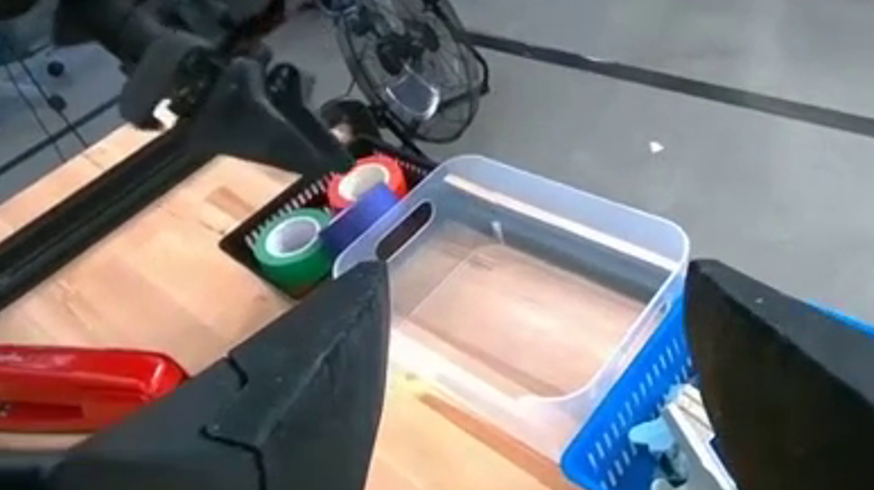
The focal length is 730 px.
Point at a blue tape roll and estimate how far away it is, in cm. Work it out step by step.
Position in the image: (371, 206)
Endpoints: (326, 245), (389, 190)
Apparent size = √((389 - 326)² + (245 - 190)²) = 84 px
Physical size ≈ 6.3 cm
Distance = focal length · physical size / apparent size = 730 · 6.3 / 84 = 54.8 cm
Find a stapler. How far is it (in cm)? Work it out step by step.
Position in the image: (55, 389)
Endpoints: (67, 348), (67, 432)
Apparent size = 432 - 348 = 84 px
Physical size ≈ 6.1 cm
Distance = focal length · physical size / apparent size = 730 · 6.1 / 84 = 53.0 cm
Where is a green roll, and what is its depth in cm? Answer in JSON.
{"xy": [292, 254], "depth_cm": 53.5}
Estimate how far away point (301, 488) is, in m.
0.07
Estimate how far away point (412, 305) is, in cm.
53.9
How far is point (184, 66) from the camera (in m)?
0.38
